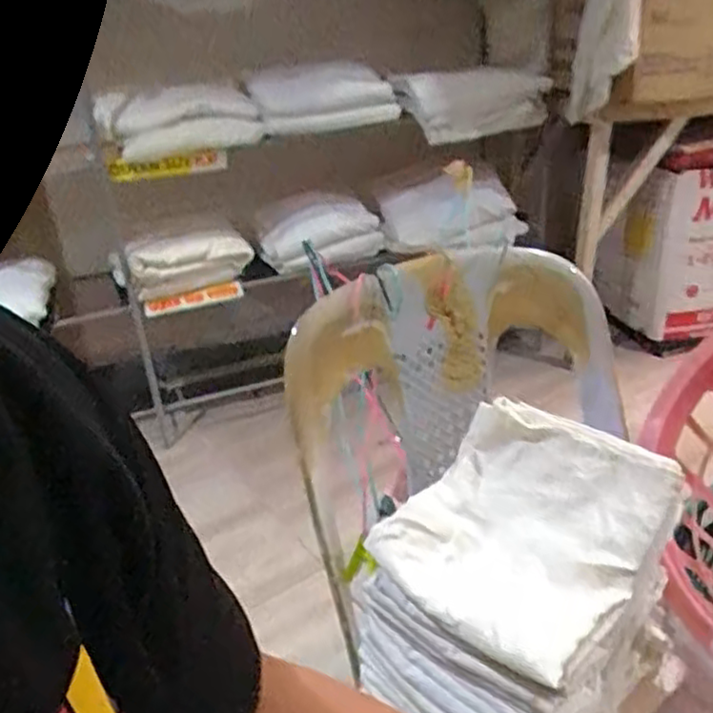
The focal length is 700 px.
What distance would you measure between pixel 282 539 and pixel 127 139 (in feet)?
3.85

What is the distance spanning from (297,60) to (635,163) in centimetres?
87.8

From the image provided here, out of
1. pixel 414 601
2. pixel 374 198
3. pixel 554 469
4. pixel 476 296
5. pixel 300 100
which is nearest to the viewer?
pixel 414 601

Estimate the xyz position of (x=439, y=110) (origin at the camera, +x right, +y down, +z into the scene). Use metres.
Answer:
(0.197, -0.582, 1.647)

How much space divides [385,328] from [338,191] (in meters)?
1.24

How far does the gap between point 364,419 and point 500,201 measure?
50.88 inches

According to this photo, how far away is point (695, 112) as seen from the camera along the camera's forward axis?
73.99 inches

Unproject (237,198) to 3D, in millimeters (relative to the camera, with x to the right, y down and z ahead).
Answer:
(-313, -416, 1838)

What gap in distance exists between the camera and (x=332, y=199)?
1863mm

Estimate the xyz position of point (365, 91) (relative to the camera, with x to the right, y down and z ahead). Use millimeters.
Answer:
(20, -598, 1570)

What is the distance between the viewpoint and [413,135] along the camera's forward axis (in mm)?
1739

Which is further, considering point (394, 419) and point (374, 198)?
point (374, 198)

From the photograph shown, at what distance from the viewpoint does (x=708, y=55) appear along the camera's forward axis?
163.2cm

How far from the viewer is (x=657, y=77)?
183.5 centimetres

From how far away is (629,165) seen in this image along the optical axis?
5.785ft

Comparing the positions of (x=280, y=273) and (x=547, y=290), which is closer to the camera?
(x=547, y=290)

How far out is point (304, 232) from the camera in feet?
6.05

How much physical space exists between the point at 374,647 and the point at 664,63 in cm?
168.3

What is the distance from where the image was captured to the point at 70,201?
1.60 metres

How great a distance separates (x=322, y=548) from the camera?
69.2 centimetres

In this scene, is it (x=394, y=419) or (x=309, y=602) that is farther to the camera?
(x=394, y=419)

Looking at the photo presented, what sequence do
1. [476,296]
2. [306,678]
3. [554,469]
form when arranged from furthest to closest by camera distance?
[476,296] > [554,469] > [306,678]

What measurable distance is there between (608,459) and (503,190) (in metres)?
1.36
